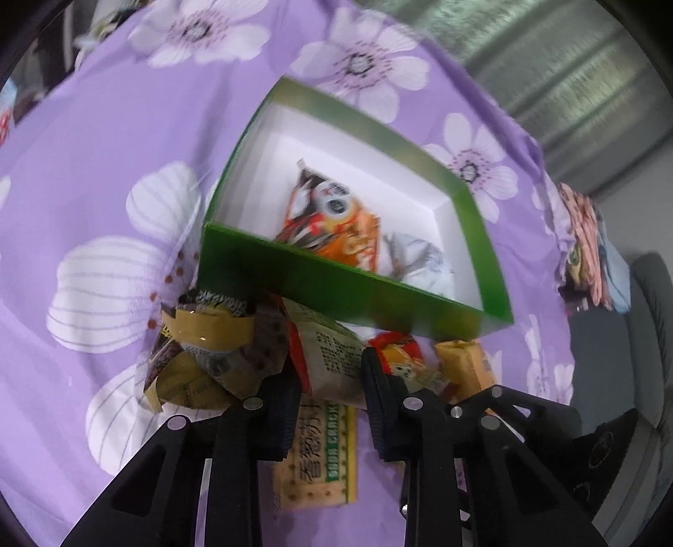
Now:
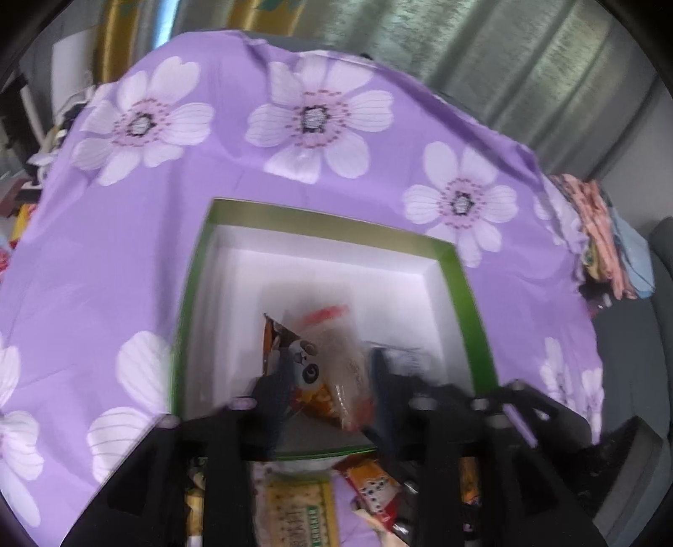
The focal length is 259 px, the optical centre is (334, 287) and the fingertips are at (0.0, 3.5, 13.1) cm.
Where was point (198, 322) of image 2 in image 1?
[236, 170]
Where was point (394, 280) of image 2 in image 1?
[411, 206]
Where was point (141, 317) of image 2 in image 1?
[179, 152]
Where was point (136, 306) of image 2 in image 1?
[173, 145]
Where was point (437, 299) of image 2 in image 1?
[448, 236]
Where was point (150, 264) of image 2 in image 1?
[197, 119]
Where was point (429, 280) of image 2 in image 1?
[440, 217]
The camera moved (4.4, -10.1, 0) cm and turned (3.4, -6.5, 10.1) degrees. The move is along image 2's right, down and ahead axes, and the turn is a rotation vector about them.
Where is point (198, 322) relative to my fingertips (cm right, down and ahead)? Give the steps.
In image 1: (236, 170)
Lens distortion: too large to triangulate
Estimated depth ≈ 18.9 cm
Right of the camera ≈ -11.1 cm
Down from the camera ≈ 2.8 cm
From the fingertips = (right, down, depth) - fingertips = (-11.1, 2.8, 18.9) - (0.0, 3.5, 13.1) = (-11.1, -0.7, 5.8) cm
Between the fingers? no
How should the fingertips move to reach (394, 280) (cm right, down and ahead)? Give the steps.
In image 1: (411, 206)
Lens distortion: too large to triangulate
Estimated depth ≈ 31.5 cm
Right of the camera ≈ 7.5 cm
Down from the camera ≈ -0.8 cm
From the fingertips = (right, down, depth) - fingertips = (7.5, -0.8, 31.5) - (0.0, 3.5, 13.1) = (7.5, -4.3, 18.4) cm
Between the fingers? no
